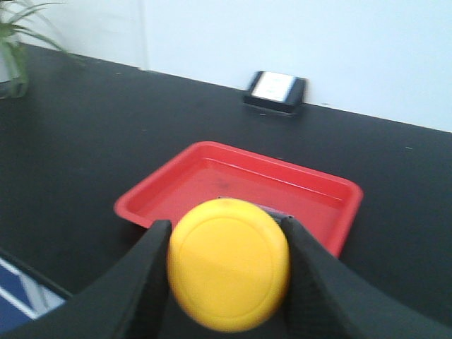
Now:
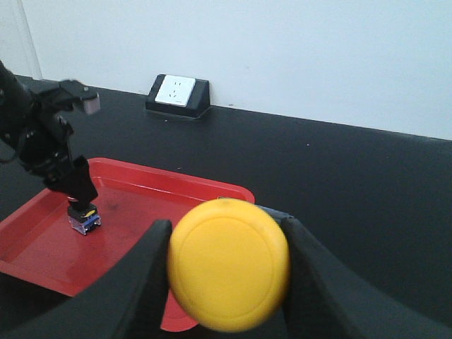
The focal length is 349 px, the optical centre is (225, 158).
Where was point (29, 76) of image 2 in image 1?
[136, 67]
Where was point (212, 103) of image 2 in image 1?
[305, 101]
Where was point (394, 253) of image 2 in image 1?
out of view
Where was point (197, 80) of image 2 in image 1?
[296, 77]
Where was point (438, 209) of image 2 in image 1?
out of view
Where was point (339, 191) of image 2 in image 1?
[443, 195]
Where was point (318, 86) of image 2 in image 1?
[421, 91]
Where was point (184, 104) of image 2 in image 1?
[281, 100]
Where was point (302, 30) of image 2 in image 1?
[412, 33]
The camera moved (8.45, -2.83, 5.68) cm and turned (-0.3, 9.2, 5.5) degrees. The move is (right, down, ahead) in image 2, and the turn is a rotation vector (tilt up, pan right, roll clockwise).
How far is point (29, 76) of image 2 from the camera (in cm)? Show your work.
In image 1: (136, 67)
Lens distortion: small
Corrected for the turn = (136, 67) rotated by (0.3, -9.2, -5.5) degrees = (64, 72)
Parallax in x = 64 - 29 = 35 px
Pixels from centre = 64 - 225 = -161 px
Depth = (focal length × move right - pixels from centre × move ahead) / parallax = (349 × 8.45 - (-161) × 5.68) / 35 = (2949.05 - (-914.48)) / 35 = 3863.53 / 35 = 110.4 cm
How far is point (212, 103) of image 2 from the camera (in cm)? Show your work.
In image 1: (305, 101)
Lens distortion: small
Corrected for the turn = (305, 101) rotated by (0.3, -9.2, -5.5) degrees = (242, 96)
Parallax in x = 242 - 212 = 30 px
Pixels from centre = 242 - 225 = 17 px
Depth = (focal length × move right - pixels from centre × move ahead) / parallax = (349 × 8.45 - 17 × 5.68) / 30 = (2949.05 - 96.56) / 30 = 2852.49 / 30 = 95.1 cm
